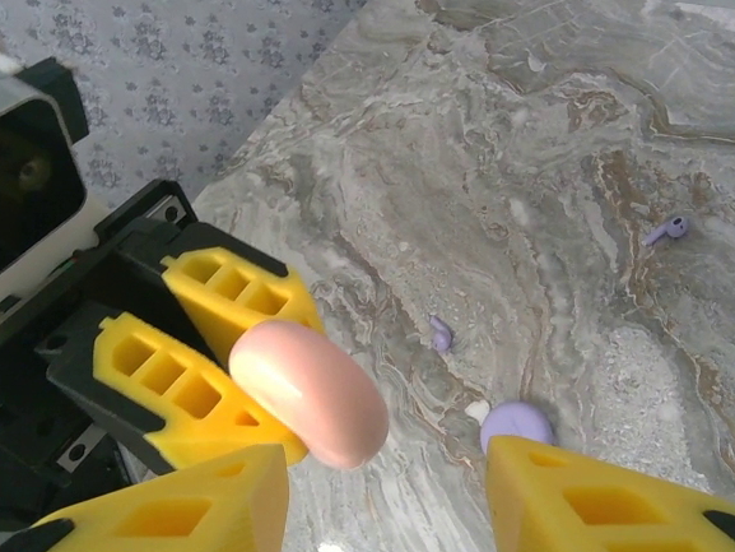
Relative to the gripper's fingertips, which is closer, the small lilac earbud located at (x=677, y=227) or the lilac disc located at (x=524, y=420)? the lilac disc
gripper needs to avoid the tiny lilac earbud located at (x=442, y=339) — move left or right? left
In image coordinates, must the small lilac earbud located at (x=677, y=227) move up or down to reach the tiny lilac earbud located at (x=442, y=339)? down
